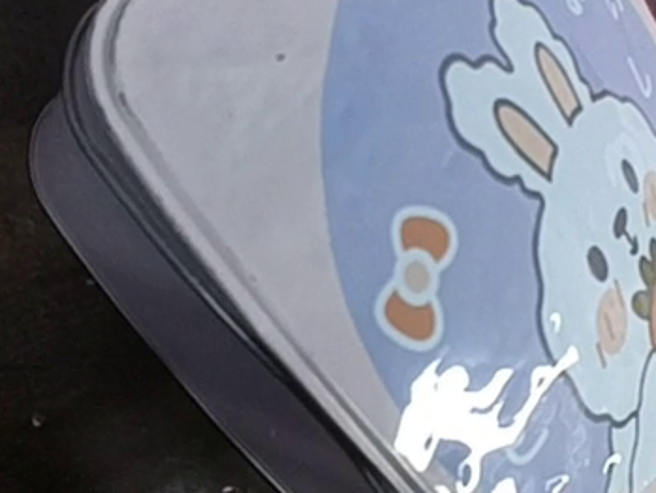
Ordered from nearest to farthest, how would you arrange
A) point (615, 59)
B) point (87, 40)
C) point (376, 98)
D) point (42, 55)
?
point (87, 40) → point (376, 98) → point (42, 55) → point (615, 59)

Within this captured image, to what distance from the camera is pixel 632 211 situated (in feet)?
0.487

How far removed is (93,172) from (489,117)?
7.6cm

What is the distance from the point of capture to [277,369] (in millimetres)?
95

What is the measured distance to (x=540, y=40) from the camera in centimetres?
13.7

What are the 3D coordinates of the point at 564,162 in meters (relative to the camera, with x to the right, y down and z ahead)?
(0.053, -0.019, 0.134)

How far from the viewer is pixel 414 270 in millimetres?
107

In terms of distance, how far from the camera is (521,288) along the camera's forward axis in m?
0.120

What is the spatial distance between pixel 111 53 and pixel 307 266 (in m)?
0.043

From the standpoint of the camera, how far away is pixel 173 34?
0.293ft

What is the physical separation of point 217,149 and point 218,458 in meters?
0.083

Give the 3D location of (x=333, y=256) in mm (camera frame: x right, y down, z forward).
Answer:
(1, 2, 99)

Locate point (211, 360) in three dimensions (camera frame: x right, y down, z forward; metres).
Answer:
(-0.023, 0.021, 0.119)

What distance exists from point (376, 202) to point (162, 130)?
3.8 cm

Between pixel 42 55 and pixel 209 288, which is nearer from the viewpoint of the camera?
pixel 209 288

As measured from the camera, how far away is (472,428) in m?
0.110

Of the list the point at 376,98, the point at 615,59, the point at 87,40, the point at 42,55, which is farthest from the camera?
the point at 615,59

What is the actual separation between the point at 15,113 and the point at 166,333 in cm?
6.0

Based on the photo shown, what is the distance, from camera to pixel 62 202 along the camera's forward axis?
0.391 feet

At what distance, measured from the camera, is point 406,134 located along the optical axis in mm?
110

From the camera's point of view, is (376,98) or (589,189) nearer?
(376,98)
